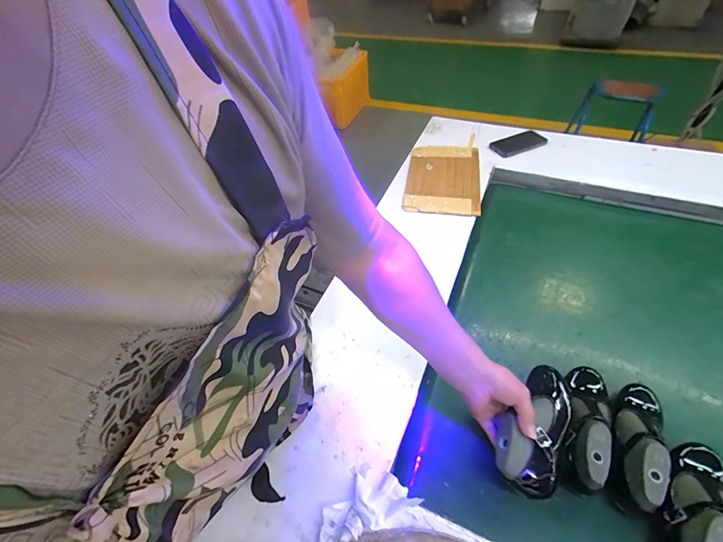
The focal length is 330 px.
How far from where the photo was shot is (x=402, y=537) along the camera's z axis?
438 mm

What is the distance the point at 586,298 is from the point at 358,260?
61.0 centimetres

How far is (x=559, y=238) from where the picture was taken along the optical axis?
822 millimetres

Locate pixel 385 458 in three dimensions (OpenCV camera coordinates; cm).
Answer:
(3.6, 28.6, 51.0)

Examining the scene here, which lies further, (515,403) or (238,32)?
(515,403)

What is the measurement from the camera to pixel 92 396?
0.535 ft

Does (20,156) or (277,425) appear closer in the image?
(20,156)

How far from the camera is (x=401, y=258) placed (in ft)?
1.325

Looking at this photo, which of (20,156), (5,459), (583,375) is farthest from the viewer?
(583,375)

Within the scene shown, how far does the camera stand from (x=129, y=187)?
5.70 inches

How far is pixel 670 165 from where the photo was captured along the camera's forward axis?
0.938m

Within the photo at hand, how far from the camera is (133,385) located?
0.185 meters

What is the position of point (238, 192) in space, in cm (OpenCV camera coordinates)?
(-6.9, -4.4, 18.9)

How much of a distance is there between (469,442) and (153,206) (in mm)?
587

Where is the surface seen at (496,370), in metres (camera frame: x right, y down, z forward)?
(0.197, 0.146, 0.489)

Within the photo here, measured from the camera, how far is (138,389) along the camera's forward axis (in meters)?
0.189

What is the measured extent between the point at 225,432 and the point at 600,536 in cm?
55.1

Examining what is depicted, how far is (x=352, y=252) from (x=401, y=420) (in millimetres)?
339

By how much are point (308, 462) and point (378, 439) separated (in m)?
0.113

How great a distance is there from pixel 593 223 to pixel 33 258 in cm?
103.6

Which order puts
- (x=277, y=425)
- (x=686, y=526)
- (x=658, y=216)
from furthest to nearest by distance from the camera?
(x=658, y=216) > (x=686, y=526) > (x=277, y=425)

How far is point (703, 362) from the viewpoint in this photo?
622 mm

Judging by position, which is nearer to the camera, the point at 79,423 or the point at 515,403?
the point at 79,423
